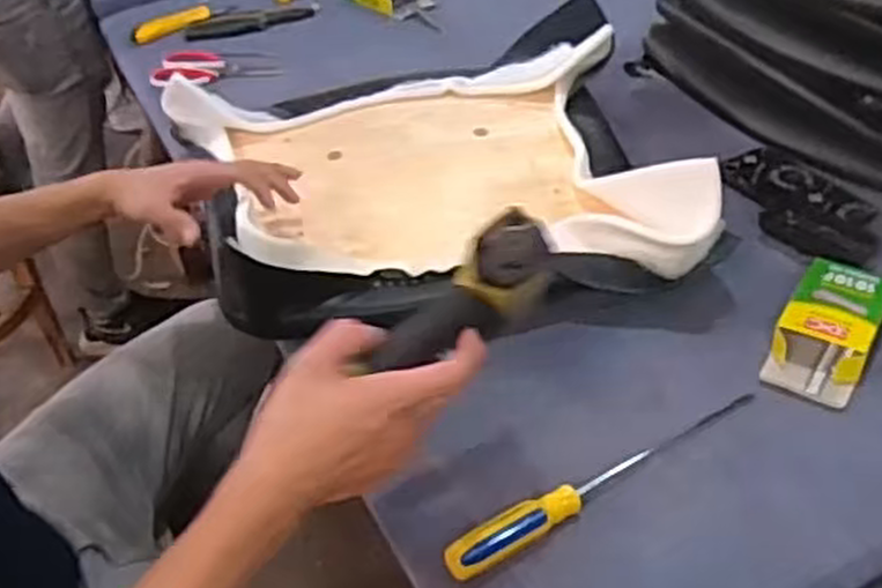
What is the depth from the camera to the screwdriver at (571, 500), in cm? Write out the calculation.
Opposite edges: (448, 574), (750, 394)
Physical span across the view ≈ 27.7 cm
Span in pixels = √((750 - 448)² + (574 - 394)²) = 352 px
Focal length ≈ 920 px
Depth = focal length · physical span / span in pixels = 920 · 27.7 / 352 = 72.4 cm
